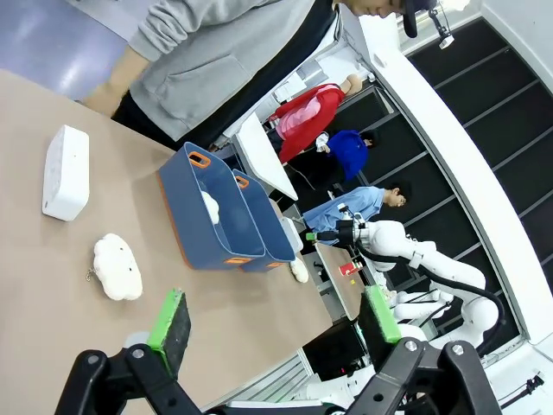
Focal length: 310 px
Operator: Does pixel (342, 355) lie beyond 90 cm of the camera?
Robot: yes
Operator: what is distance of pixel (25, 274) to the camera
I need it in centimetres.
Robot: Roughly 29.2 cm from the viewpoint.
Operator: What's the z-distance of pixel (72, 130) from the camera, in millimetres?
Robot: Around 388 mm.
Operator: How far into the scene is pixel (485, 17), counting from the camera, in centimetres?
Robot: I'd estimate 314.2 cm.
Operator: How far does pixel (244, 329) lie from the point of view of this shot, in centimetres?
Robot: Close to 64.8 cm.
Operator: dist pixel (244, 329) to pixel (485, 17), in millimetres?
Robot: Straight line: 4994 mm.
